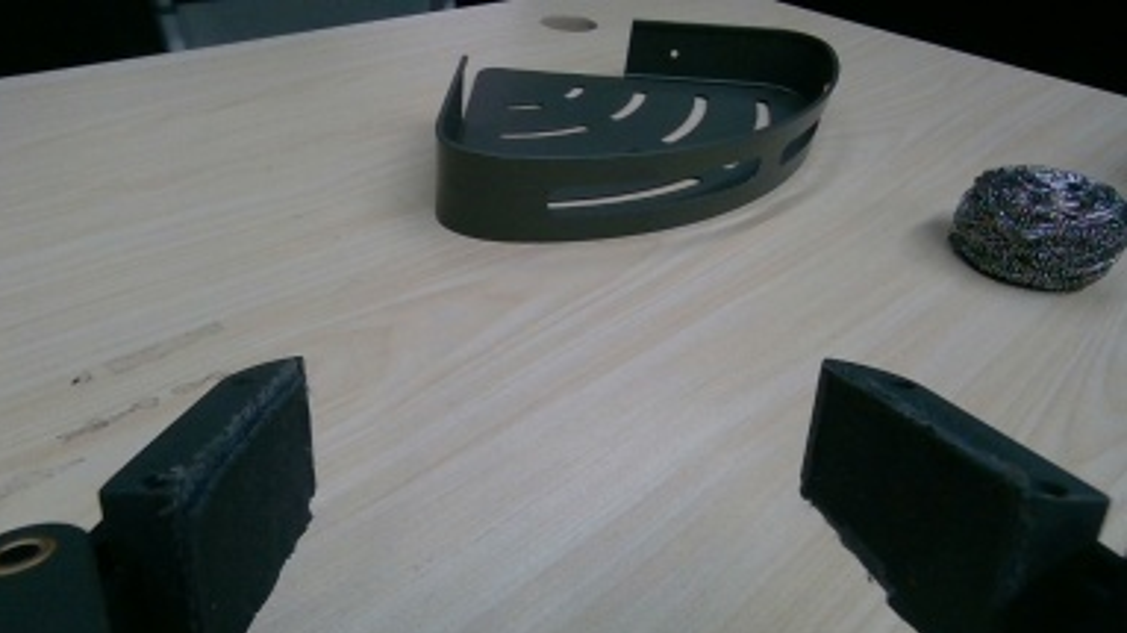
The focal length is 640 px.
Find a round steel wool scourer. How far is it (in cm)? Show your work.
Position in the image: (1037, 234)
Edge pixels: (1028, 287), (1051, 169)
Size in the image = √((1051 − 1028)² + (287 − 169)²) = 120 px
Actual size ≈ 5.3 cm
Distance from the camera = focal length × actual size / size in the image = 640 × 5.3 / 120 = 28.3 cm
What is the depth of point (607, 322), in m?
0.25
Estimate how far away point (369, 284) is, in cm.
25.8
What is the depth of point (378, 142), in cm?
35.2
